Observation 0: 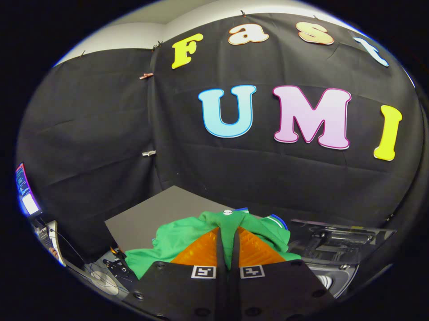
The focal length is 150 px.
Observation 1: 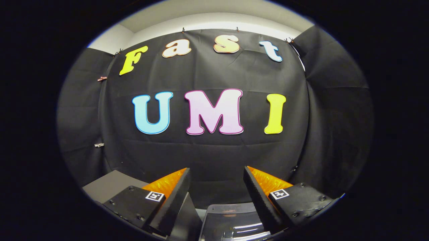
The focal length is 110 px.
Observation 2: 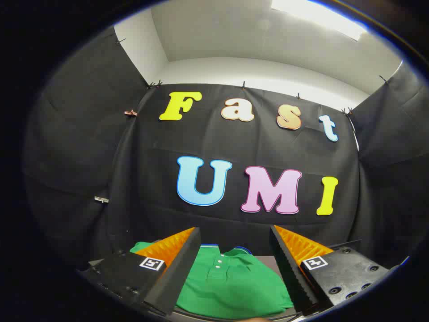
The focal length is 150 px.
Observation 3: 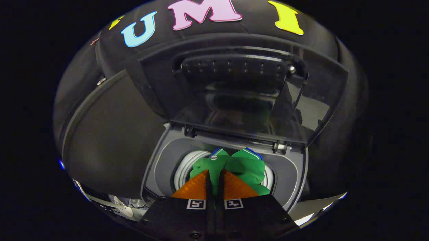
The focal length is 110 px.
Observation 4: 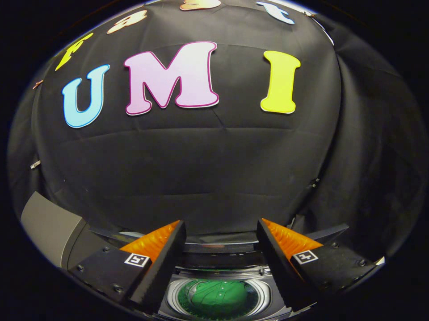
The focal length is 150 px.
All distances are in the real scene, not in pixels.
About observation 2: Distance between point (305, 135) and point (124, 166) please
The direct distance between point (305, 135) and point (124, 166) works out to 136 cm.

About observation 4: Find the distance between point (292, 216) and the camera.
Looking through the camera, point (292, 216) is about 80 cm away.

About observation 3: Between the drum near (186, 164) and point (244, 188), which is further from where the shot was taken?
Comparing how far point (244, 188) and the drum near (186, 164) are from the camera, the farther is the drum near (186, 164).

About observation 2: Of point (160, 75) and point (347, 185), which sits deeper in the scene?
Between point (160, 75) and point (347, 185), the object deeper in the scene is point (160, 75).

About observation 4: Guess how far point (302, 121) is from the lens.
The camera is separated from point (302, 121) by 53 cm.

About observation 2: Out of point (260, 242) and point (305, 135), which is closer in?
Point (260, 242) and point (305, 135) differ in depth, and the closer of them is point (260, 242).

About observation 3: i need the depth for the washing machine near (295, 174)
Seen from the camera, the washing machine near (295, 174) lies at a depth of 16 cm.

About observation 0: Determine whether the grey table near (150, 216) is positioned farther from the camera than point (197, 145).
No

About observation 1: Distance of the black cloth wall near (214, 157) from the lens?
The black cloth wall near (214, 157) appears at a camera distance of 51 cm.

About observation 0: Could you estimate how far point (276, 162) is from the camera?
Point (276, 162) has a depth from the camera of 69 cm.

